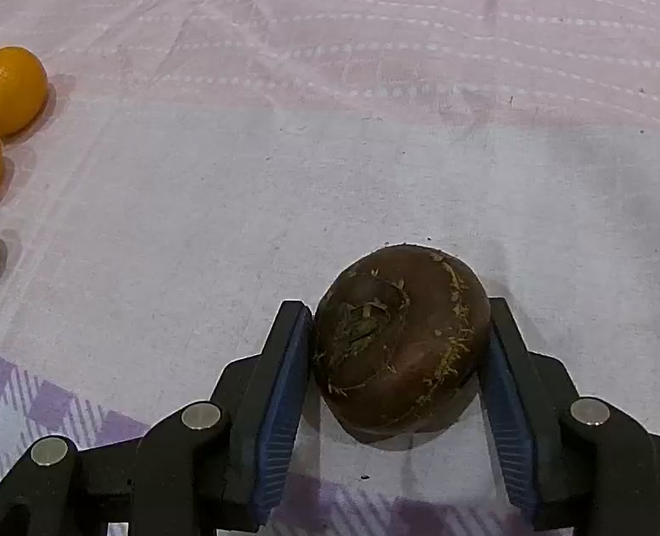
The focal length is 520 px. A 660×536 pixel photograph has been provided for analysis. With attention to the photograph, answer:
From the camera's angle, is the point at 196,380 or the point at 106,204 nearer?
the point at 196,380

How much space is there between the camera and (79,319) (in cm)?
14.5

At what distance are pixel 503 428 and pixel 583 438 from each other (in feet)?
0.06

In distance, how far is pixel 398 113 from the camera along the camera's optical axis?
16.8 cm

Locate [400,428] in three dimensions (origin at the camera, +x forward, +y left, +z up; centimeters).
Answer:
(10.1, -1.3, -3.3)

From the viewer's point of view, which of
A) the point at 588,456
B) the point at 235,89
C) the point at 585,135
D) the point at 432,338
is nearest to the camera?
the point at 588,456

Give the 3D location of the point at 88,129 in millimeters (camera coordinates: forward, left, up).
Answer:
(190, 99, 52)

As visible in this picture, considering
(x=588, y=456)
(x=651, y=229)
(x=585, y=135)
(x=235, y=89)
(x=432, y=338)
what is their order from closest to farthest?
(x=588, y=456)
(x=432, y=338)
(x=651, y=229)
(x=585, y=135)
(x=235, y=89)

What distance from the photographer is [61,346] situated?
0.14m

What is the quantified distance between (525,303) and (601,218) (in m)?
0.04

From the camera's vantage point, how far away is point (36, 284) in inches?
6.07

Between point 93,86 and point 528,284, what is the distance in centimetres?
19.3

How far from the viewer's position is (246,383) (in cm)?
9.6

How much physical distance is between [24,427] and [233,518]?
3.64 inches

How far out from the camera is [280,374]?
0.313 feet

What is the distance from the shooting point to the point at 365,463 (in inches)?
4.51

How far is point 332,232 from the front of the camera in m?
0.15

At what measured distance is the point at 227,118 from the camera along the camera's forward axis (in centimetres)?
17.9

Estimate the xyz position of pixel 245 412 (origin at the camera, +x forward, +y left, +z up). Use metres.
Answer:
(0.085, 0.014, -0.025)

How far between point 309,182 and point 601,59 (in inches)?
4.81

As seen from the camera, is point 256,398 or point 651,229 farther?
point 651,229

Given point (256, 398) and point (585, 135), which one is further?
point (585, 135)
